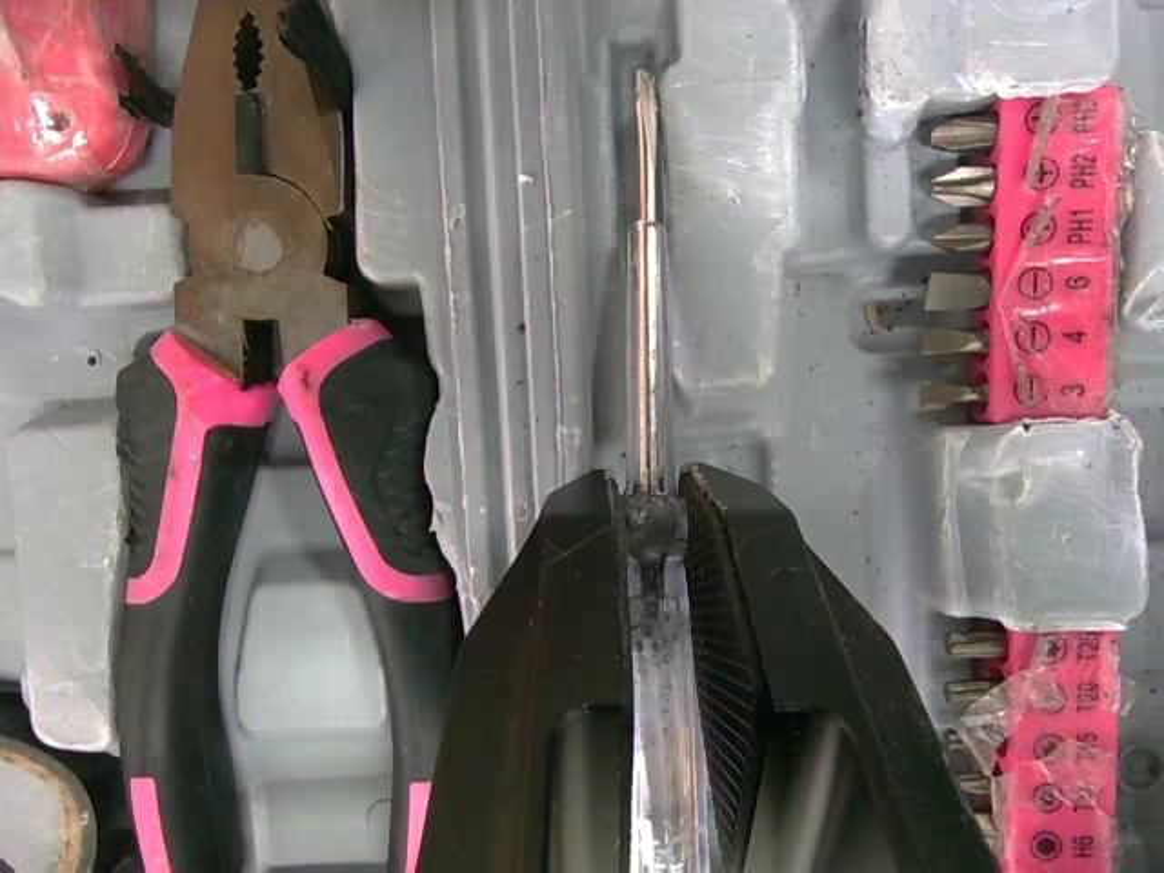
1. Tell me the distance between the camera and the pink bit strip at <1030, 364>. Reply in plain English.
From the look of it, the pink bit strip at <1030, 364> is 10.4 cm from the camera.
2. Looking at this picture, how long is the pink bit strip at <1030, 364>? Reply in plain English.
The estimated length of the pink bit strip at <1030, 364> is 4.5 cm.
